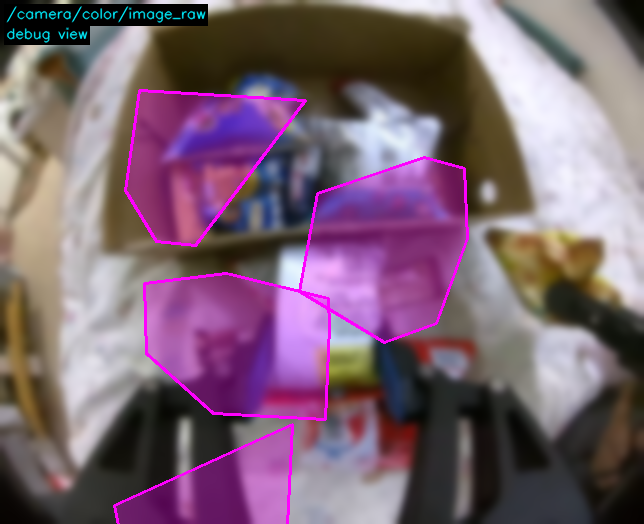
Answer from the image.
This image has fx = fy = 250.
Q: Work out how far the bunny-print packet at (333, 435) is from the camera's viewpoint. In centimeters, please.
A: 13.6 cm.
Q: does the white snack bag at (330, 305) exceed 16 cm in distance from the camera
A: Nope.
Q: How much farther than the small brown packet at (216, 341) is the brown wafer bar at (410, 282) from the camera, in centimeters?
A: 3.4 cm.
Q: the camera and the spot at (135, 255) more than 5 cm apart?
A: Yep.
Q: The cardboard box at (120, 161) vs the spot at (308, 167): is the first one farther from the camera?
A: Nope.
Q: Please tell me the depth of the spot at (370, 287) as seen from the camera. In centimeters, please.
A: 10.9 cm.
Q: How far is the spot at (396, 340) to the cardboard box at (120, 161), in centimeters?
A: 18.0 cm.
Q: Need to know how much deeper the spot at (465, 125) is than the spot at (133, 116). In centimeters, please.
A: 7.4 cm.
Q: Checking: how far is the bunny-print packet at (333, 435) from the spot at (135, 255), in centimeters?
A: 17.1 cm.
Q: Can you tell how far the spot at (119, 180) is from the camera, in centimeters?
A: 10.6 cm.
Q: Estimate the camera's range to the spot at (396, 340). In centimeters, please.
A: 9.4 cm.
